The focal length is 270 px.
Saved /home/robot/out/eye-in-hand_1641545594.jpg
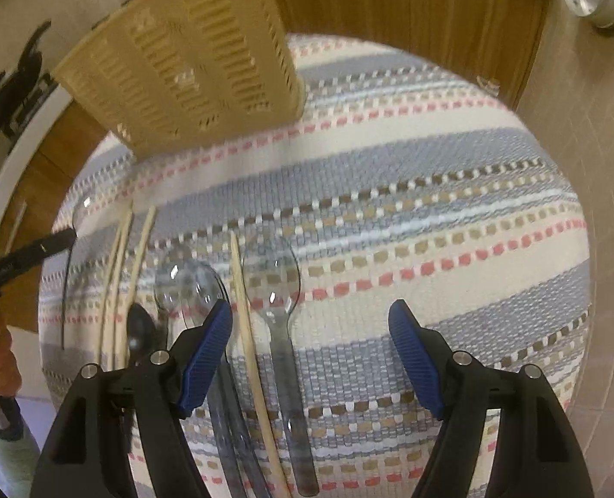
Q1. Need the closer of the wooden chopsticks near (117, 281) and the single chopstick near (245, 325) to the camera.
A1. The single chopstick

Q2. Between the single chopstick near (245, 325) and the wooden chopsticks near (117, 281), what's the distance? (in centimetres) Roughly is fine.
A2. ~13 centimeters

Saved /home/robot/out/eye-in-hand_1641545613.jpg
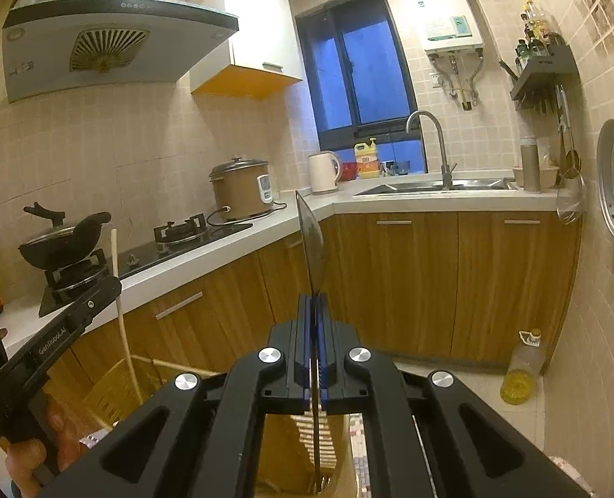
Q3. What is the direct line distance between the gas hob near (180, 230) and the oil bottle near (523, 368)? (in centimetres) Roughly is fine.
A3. ~141 centimeters

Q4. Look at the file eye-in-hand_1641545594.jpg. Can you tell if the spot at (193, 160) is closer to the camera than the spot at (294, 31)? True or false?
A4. True

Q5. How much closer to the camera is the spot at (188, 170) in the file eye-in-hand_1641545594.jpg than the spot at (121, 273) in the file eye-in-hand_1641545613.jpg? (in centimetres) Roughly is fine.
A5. 36 centimeters

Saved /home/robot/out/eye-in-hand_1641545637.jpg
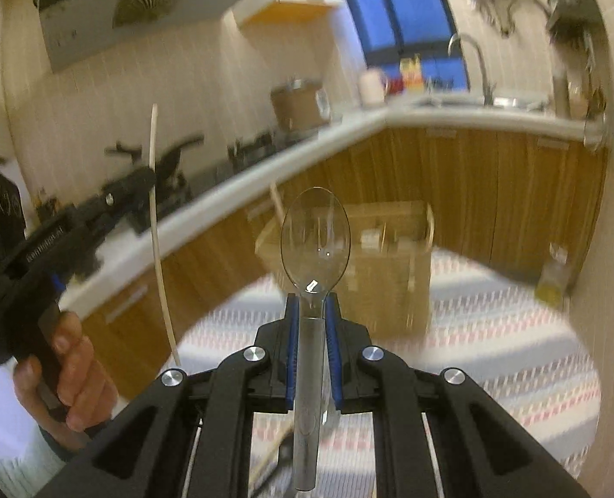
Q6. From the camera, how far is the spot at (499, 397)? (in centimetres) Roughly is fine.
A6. ~20 centimeters

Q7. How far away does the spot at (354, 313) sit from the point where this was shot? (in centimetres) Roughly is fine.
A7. ~30 centimeters

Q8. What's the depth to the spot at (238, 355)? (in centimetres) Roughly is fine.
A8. ~8 centimeters

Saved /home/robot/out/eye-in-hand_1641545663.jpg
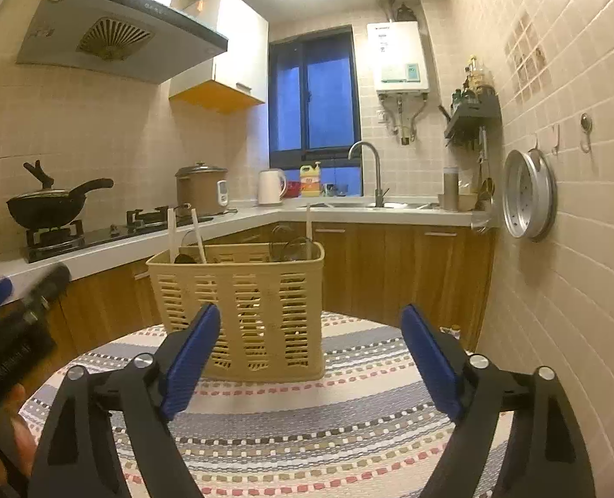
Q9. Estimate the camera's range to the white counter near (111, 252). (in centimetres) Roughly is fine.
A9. ~52 centimeters

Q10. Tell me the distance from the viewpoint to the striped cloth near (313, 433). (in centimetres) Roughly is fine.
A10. ~20 centimeters

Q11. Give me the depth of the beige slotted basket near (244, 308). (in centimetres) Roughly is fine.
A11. ~25 centimeters

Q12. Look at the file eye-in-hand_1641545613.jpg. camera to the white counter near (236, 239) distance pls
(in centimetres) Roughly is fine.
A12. ~73 centimeters

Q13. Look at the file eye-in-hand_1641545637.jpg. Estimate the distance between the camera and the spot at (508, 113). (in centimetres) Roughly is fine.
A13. ~72 centimeters

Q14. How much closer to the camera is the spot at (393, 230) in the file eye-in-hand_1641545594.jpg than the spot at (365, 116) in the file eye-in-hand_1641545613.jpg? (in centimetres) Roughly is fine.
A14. 136 centimeters

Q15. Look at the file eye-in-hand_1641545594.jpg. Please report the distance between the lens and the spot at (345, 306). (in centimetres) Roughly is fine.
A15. ~15 centimeters

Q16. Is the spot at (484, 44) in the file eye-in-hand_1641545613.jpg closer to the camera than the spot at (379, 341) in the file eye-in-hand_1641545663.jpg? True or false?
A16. False

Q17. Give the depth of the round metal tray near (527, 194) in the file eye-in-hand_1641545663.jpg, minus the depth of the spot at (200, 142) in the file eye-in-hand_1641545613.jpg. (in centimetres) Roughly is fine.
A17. -60 centimeters

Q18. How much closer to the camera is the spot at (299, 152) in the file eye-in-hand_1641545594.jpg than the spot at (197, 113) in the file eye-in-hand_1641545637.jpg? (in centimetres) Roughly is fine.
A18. 86 centimeters

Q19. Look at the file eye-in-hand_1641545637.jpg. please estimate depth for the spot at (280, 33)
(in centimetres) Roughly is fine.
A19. ~120 centimeters

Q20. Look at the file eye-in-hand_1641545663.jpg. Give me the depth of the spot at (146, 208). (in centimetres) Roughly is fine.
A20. ~117 centimeters

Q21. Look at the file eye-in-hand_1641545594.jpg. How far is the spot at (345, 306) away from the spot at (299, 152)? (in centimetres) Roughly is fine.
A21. ~12 centimeters

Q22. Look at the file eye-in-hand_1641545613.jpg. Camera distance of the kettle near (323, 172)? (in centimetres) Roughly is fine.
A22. ~148 centimeters

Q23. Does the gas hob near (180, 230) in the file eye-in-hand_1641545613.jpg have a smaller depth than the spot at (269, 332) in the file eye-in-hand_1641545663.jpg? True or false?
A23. False

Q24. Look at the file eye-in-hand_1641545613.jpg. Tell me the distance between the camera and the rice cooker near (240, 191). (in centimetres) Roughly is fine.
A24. ~106 centimeters

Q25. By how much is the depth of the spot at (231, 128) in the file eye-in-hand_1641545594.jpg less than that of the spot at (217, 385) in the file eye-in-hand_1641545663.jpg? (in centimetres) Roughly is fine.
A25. 7 centimeters

